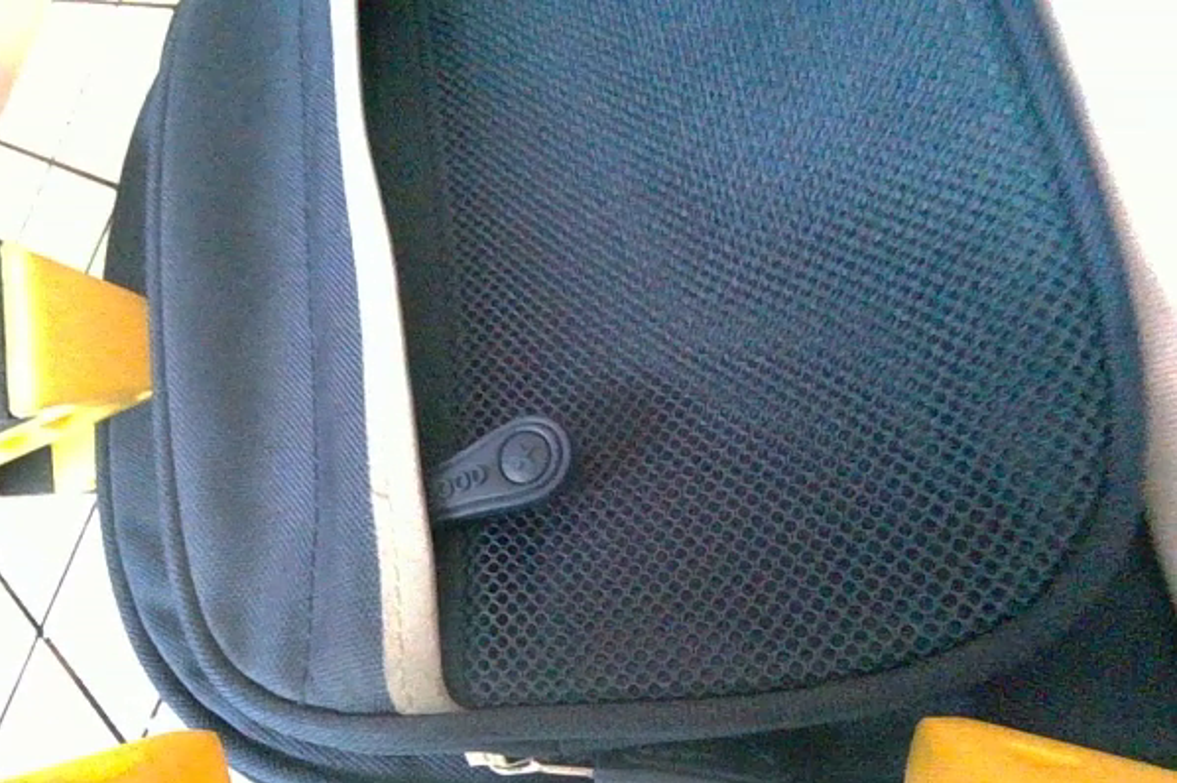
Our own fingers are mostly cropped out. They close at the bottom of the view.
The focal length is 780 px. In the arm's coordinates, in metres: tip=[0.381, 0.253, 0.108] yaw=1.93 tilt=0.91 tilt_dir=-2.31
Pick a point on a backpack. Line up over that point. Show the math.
Backpack: at (640, 427)
Spot straight below the gripper: (624, 762)
Offset right in the picture ≈ 0.006 m
Offset up in the picture ≈ 0.047 m
Picture right, in the arm's axes = (cos(yaw), sin(yaw)) = (cos(1.93), sin(1.93)) = (-0.352, 0.936)
Picture up, in the arm's axes = (-sin(yaw), cos(yaw)) = (-0.936, -0.352)
Move = offset right × picture right + offset up × picture up = 0.006 × (-0.352, 0.936) + 0.047 × (-0.936, -0.352) = (-0.046, -0.011) m
Target = tip + move = (0.381, 0.253) + (-0.046, -0.011) = (0.335, 0.242) m
Length of the move = √((-0.046)² + (-0.011)²) = 0.047 m
Lined up to begin with (within 0.02 m)? 0.047 ≥ 0.02, so no
